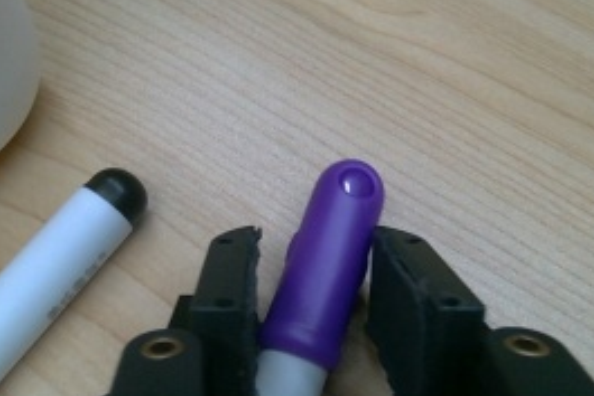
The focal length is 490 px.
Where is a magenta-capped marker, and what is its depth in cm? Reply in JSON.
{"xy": [328, 253], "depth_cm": 8.8}
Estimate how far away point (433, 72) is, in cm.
13.8
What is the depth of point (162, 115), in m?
0.13
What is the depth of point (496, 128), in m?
0.13
